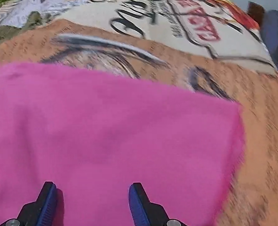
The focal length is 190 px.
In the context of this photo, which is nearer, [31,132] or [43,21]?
[31,132]

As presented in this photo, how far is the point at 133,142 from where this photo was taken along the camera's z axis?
133mm

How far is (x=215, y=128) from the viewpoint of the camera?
0.490ft

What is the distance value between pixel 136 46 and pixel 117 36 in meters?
0.032

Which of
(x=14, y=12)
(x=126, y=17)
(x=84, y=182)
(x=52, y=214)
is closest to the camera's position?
(x=52, y=214)

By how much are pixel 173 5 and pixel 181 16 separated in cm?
4.9

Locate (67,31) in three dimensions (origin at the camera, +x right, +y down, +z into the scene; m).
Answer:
(-0.086, -0.109, 0.220)

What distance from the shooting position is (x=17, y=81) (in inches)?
5.97

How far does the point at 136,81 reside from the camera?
17.2cm

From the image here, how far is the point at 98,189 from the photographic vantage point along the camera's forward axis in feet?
0.355

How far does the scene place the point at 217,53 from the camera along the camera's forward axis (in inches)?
9.56

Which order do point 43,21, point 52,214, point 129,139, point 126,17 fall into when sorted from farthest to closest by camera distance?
point 43,21 > point 126,17 > point 129,139 > point 52,214

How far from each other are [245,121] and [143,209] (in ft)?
0.455

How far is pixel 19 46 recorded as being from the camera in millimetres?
202

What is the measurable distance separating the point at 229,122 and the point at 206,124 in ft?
0.084

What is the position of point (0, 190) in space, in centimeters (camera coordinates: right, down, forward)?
(-8.5, 4.8, 8.9)

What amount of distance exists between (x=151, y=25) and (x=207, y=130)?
0.671ft

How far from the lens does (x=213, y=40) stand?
267 millimetres

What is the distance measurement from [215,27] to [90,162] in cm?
29.4

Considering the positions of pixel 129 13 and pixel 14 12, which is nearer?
pixel 129 13

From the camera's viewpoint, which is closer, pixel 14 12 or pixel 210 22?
pixel 210 22

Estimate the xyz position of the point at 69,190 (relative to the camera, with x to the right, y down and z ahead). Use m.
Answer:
(-0.041, 0.047, 0.104)

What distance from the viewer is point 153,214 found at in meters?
0.082
